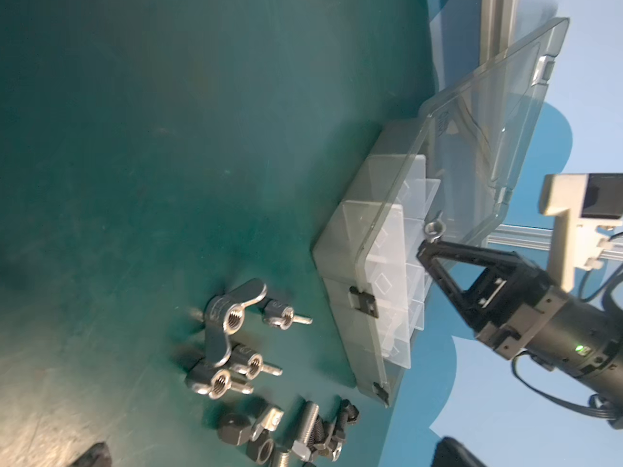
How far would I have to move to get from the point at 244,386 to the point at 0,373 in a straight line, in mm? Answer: Somewhere around 120 mm.
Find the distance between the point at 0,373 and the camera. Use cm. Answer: Around 9.7 cm.
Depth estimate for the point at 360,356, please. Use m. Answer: It's 0.368 m away.
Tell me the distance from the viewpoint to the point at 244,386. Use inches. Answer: About 7.3 in.
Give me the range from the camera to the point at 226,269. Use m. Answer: Estimated at 0.188 m.
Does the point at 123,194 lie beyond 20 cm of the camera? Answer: no
